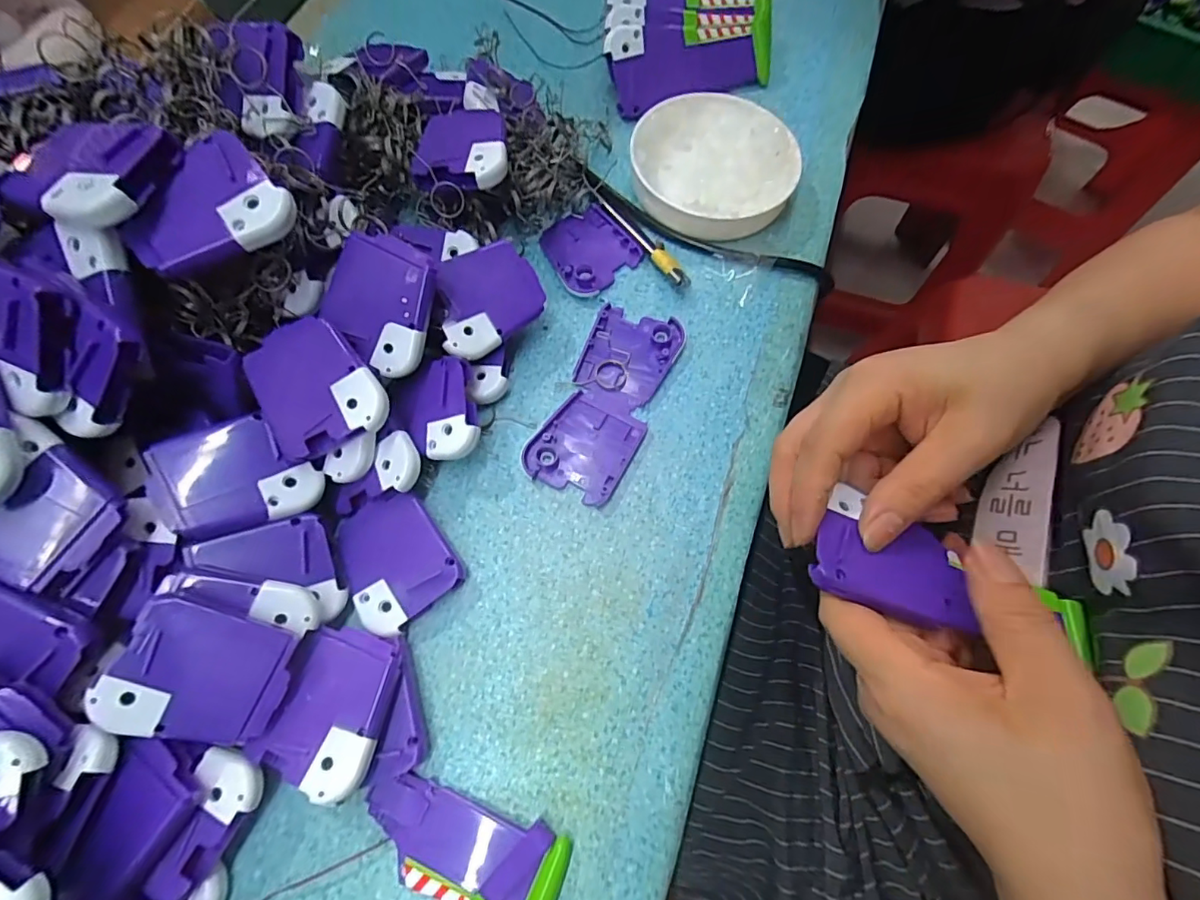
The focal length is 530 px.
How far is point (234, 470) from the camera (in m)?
0.241
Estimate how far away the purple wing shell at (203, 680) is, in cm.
21.4
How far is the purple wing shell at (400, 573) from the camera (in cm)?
26.8
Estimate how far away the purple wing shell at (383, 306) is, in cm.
26.1
